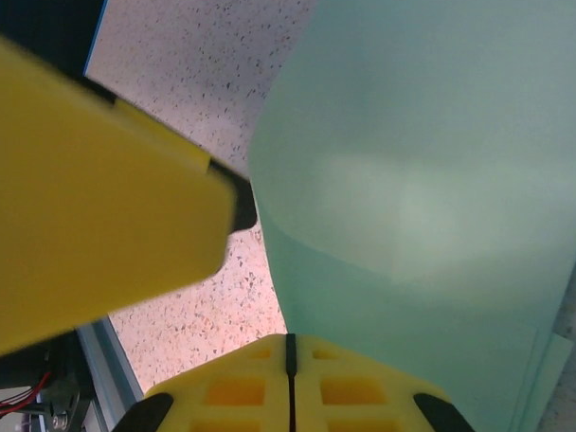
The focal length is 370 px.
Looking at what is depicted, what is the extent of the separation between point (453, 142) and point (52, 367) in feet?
1.23

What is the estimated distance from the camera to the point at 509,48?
4.29 inches

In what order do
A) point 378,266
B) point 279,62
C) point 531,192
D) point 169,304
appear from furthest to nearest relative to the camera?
point 169,304, point 279,62, point 378,266, point 531,192

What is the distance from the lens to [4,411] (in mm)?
313

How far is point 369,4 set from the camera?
0.15 m

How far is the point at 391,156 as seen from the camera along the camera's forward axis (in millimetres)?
132

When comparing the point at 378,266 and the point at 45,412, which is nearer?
the point at 378,266

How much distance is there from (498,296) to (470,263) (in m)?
0.01

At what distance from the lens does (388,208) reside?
12.9 centimetres

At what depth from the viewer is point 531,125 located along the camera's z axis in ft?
0.33

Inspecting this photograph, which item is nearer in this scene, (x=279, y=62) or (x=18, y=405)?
(x=279, y=62)

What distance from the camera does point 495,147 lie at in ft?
0.35

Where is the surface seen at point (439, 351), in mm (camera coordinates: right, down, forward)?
(44, 39, 106)

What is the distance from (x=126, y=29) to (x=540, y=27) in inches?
16.36

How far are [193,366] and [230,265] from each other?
59 millimetres

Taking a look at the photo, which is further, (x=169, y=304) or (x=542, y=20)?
(x=169, y=304)

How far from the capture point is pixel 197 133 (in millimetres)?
238

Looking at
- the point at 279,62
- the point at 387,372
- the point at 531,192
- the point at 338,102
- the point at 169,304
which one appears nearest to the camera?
the point at 387,372

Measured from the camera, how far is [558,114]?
0.10 m

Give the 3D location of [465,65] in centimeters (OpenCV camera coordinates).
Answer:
(5.7, -4.8, 11.8)

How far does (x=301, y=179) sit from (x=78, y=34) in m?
0.55

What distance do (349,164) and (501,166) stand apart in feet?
0.18

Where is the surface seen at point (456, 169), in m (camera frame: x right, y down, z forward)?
(0.052, -0.014, 0.114)
